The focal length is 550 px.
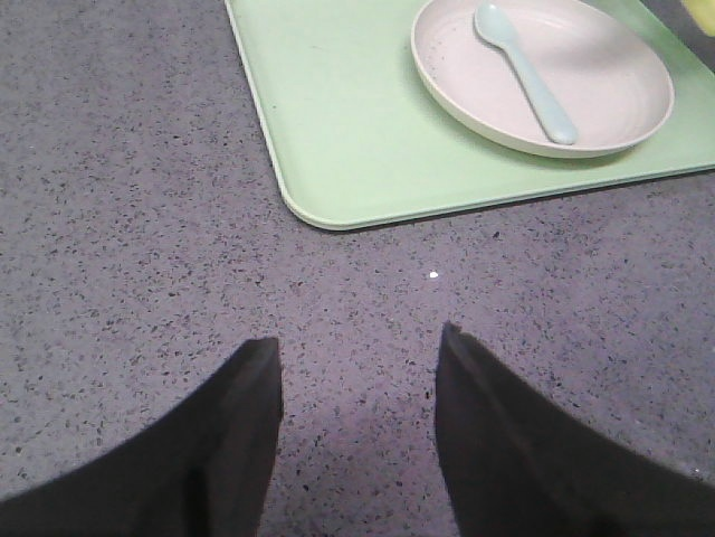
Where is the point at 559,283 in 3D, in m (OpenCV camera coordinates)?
(0.119, 0.024, 0.325)

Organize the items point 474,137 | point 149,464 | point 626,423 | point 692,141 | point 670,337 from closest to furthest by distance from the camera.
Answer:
point 149,464
point 626,423
point 670,337
point 474,137
point 692,141

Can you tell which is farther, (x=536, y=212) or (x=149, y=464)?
(x=536, y=212)

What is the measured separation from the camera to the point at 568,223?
35.5 cm

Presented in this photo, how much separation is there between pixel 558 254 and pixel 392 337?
4.81 inches

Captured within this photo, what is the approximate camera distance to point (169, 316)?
28.2cm

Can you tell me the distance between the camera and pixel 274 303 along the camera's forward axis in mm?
294

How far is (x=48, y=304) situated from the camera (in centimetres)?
27.8

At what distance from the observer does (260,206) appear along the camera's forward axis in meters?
0.33

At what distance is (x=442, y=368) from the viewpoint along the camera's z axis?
0.11 m

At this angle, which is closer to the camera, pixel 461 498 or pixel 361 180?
pixel 461 498

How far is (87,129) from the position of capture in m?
0.35

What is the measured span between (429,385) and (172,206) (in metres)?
0.18

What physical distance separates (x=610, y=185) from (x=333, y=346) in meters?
0.23

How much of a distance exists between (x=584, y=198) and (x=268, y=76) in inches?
9.38

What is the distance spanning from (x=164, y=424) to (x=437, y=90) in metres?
0.33

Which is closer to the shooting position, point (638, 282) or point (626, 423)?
point (626, 423)

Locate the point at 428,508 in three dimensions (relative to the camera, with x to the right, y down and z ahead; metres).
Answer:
(0.031, 0.117, 0.244)

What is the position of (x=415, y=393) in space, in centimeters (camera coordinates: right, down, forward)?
(2.8, 7.5, 27.4)

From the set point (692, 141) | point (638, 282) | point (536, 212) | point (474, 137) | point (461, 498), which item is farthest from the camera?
point (692, 141)

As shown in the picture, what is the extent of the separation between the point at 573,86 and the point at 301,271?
0.895ft

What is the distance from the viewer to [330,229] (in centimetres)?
32.8

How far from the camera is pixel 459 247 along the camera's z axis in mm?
332
